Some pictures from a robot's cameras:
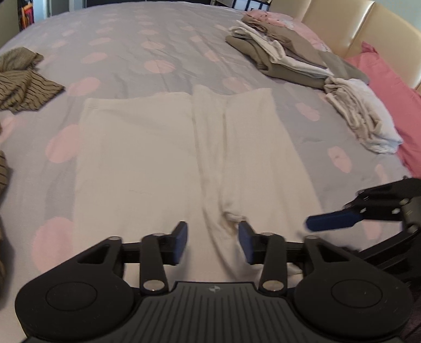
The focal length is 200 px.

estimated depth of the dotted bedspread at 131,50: 44 cm
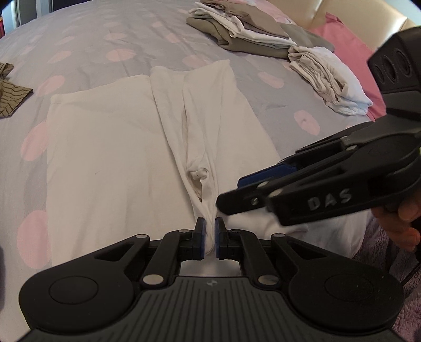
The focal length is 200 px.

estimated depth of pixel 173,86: 29 cm
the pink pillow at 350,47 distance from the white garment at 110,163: 94 cm
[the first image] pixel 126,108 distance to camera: 28 cm
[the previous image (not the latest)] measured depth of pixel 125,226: 18 cm
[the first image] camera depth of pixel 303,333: 4 cm
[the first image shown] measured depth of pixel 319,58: 50 cm
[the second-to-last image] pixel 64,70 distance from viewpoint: 35 cm
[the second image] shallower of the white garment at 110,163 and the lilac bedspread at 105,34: The white garment
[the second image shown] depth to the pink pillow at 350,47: 53 cm
